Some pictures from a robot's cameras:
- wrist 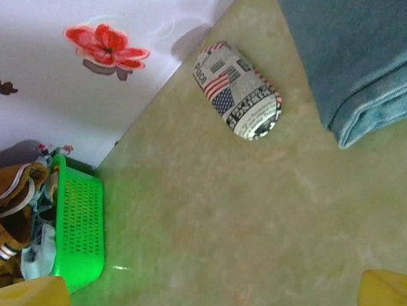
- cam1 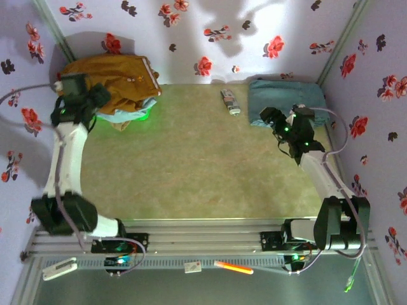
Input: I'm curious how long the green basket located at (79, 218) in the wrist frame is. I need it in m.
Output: roughly 0.208 m
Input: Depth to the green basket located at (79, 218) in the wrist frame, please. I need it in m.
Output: roughly 0.591 m
